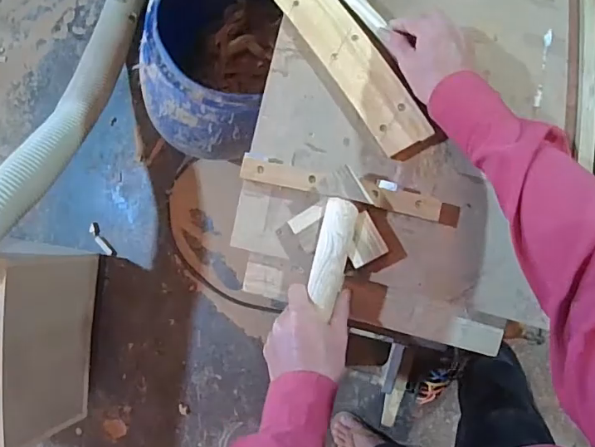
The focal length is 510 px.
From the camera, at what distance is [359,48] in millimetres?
606

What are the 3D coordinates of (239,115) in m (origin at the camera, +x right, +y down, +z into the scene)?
(-0.106, -0.204, 0.945)

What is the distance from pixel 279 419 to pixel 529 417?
0.387 meters

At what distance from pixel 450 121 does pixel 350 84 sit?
15.1cm

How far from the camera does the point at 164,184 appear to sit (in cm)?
157.0

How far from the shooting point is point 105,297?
160.6cm

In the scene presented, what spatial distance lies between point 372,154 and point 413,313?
0.658 ft

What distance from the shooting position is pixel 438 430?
1.368 m

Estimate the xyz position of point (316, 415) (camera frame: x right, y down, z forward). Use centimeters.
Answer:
(2.0, 19.9, 50.7)

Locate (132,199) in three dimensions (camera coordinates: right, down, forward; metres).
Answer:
(-0.523, -0.088, 1.585)

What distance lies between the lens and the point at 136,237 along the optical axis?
62.19 inches

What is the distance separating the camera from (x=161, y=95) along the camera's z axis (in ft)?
3.212

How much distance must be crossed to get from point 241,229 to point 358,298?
17.0 cm

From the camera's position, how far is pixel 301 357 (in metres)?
0.554

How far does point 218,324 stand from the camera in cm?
151.1

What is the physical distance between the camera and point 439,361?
792 millimetres
